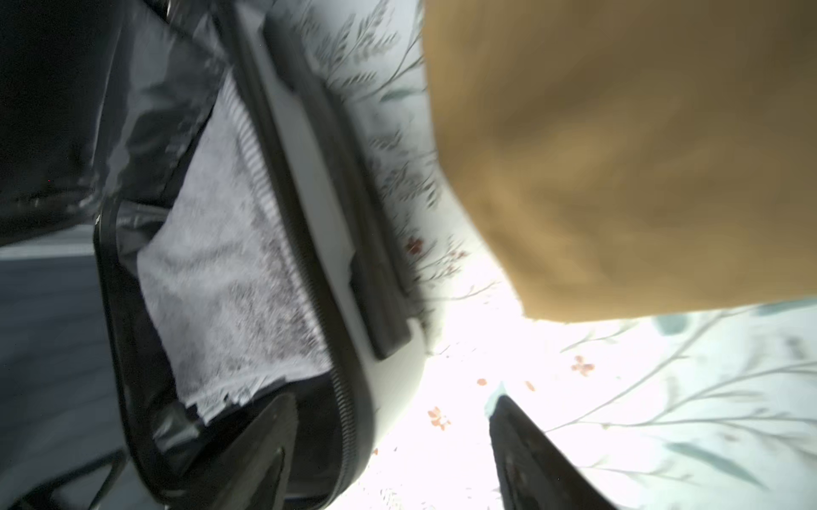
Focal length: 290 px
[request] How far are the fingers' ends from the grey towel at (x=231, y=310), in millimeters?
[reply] 226mm.
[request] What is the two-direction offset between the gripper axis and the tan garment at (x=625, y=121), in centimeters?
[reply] Right: 10.3cm and up: 7.8cm.
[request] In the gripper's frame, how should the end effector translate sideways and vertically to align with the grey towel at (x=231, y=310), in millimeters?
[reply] Left: 147mm and down: 79mm.
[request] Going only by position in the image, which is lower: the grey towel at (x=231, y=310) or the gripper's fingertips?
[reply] The gripper's fingertips.
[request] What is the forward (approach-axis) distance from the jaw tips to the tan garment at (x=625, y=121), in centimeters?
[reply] 7.2cm.
